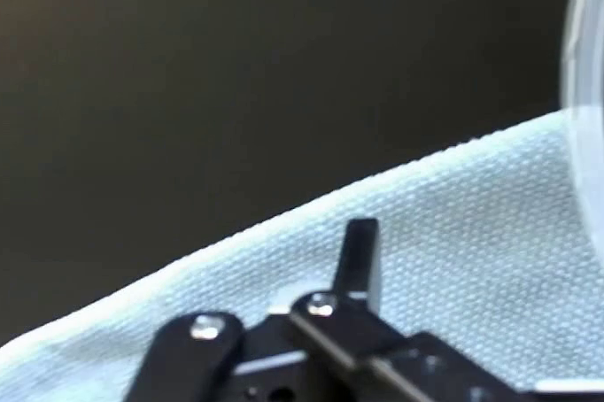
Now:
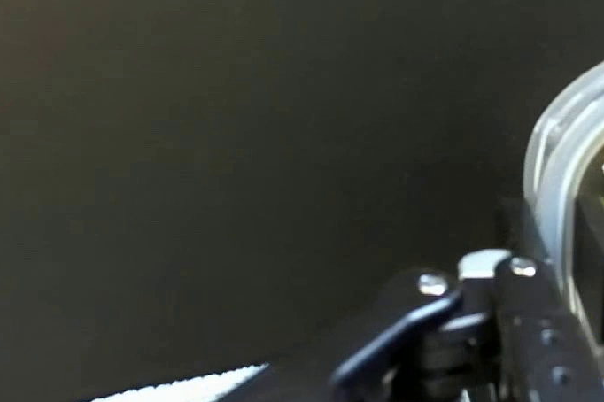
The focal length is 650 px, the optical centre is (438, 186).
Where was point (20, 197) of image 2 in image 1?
[256, 44]
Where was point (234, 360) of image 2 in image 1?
[423, 149]
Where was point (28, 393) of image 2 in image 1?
[284, 192]
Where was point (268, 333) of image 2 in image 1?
[445, 124]
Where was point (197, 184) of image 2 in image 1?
[377, 12]
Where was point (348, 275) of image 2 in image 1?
[501, 67]
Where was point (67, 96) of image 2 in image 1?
out of view
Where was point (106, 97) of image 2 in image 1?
out of view
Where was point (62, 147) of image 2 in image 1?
[277, 0]
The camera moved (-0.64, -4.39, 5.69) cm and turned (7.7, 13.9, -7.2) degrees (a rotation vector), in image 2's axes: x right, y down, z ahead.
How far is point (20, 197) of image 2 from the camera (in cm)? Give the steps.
In image 1: (256, 44)
Lens distortion: small
Without the rotation = (256, 44) rotated by (-7.7, -13.9, 7.2) degrees = (93, 90)
Parallax in y = 90 - 197 = -107 px
Pixels from centre = 90 - 186 = -96 px
Depth = (focal length * move down - pixels from centre * move ahead) / parallax = (650 * (-4.39) - (-96) * 5.69) / (-107) = (-2853.5 - (-546.24)) / (-107) = -2307.26 / (-107) = 21.6 cm
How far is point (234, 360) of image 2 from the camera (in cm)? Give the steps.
In image 1: (423, 149)
Lens distortion: small
Without the rotation = (423, 149) rotated by (-7.7, -13.9, 7.2) degrees = (261, 225)
Parallax in y = 225 - 360 = -135 px
Pixels from centre = 225 - 186 = 39 px
Depth = (focal length * move down - pixels from centre * move ahead) / parallax = (650 * (-4.39) - 39 * 5.69) / (-135) = (-2853.5 - 221.91) / (-135) = -3075.41 / (-135) = 22.8 cm
